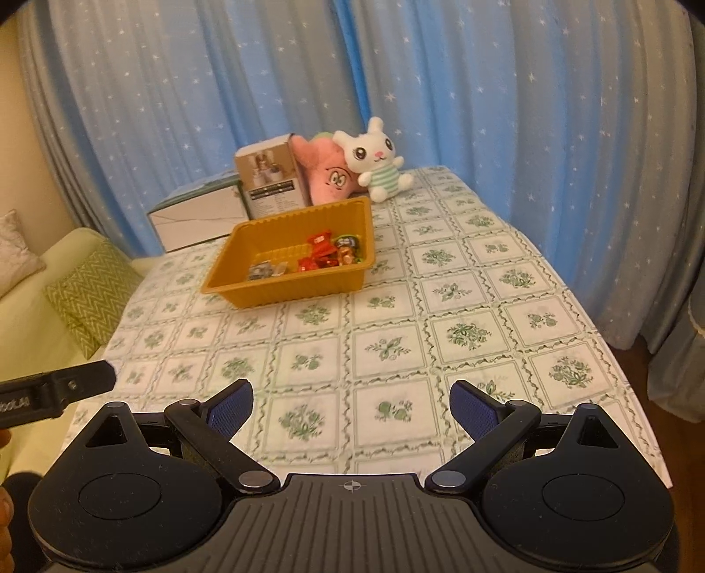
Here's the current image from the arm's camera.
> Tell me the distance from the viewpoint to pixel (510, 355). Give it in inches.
13.7 in
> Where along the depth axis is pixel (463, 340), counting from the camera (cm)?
38.2 cm
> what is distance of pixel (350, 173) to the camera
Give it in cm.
72.7 cm
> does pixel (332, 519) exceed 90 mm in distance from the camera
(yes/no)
no
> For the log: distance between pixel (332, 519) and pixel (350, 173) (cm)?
76.2 cm
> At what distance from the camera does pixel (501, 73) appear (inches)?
26.4 in
